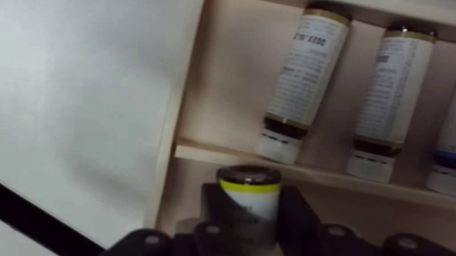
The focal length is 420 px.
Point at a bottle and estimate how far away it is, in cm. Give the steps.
Pixel: (406, 46)
Opposite edges: (366, 179), (413, 25)
Size in the image = √((413 - 366)² + (179 - 25)²) = 161 px
True size ≈ 7.8 cm
Distance from the camera = focal length · true size / size in the image = 420 · 7.8 / 161 = 20.3 cm
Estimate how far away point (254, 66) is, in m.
0.22
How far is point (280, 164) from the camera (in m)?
0.21
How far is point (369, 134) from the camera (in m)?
0.21
